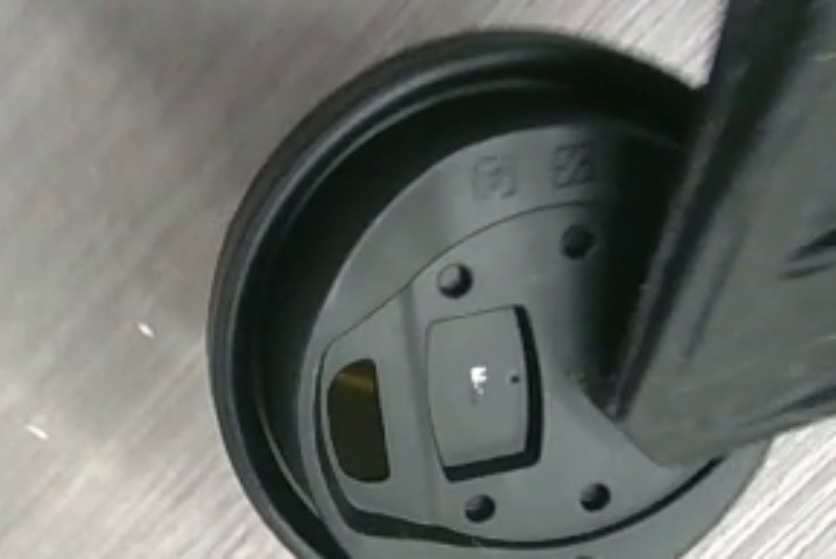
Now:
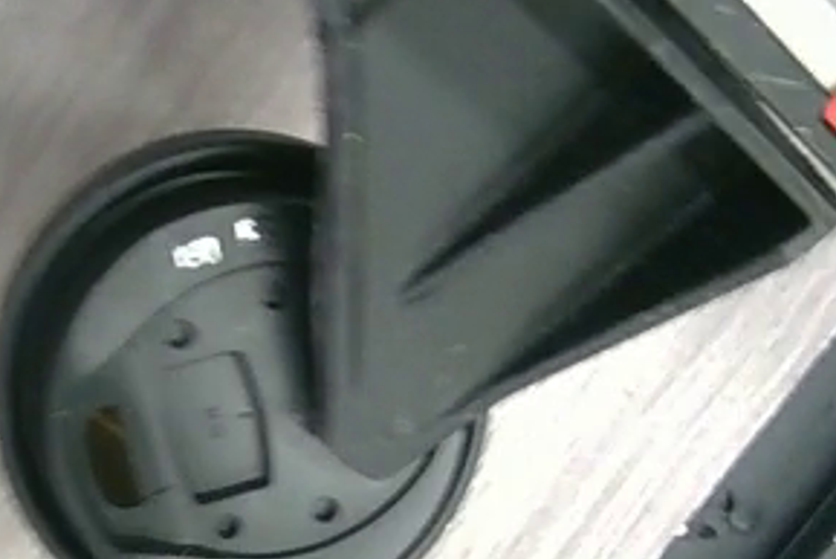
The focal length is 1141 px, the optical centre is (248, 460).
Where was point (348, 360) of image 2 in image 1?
[683, 342]
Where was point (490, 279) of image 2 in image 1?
out of view
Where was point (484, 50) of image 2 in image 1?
out of view
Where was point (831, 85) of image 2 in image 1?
out of view
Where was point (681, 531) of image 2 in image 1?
out of view
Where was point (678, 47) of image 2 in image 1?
out of view
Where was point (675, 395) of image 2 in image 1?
out of view
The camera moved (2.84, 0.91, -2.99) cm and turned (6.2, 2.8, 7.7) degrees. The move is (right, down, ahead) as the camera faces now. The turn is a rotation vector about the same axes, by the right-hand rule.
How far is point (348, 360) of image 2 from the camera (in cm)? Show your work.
Match in image 1: (683, 342)
Lens distortion: small
With the camera's turn undone = (683, 342) rotated by (-6.2, -2.8, -7.7) degrees = (606, 414)
Shift in x = 606 - 348 = 258 px
Pixels from centre = 606 - 248 = 358 px
Depth = (focal length * move right - pixels from centre * move ahead) / shift = (1141 * 2.84 - 358 * (-2.99)) / 258 = (3240.44 - (-1070.42)) / 258 = 4310.86 / 258 = 16.7 cm
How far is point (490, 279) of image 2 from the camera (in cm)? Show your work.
Match in image 1: out of view, so can't triangulate
Depth by eye ≈ 15.5 cm
